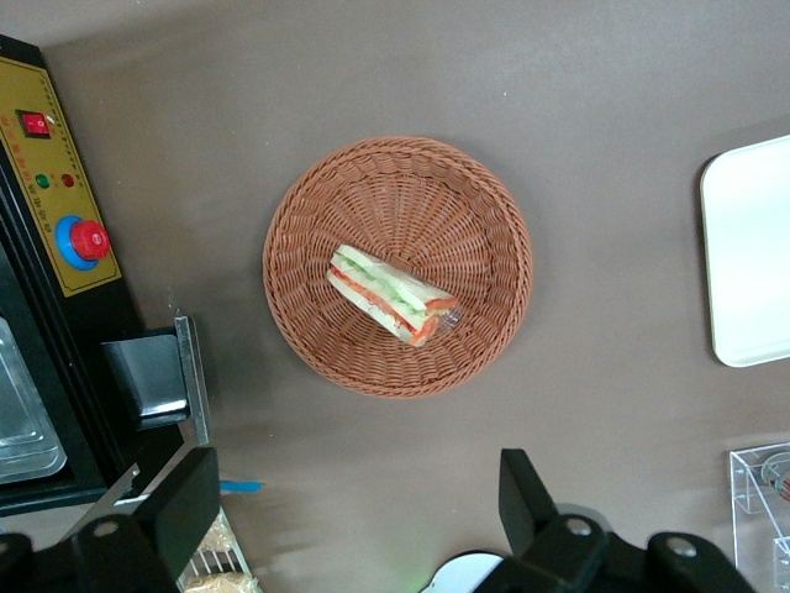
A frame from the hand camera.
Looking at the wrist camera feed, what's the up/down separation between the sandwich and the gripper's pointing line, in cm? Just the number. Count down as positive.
-0.8
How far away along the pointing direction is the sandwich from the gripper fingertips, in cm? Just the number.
32.7
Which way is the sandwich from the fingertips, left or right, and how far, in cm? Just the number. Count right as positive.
0.8
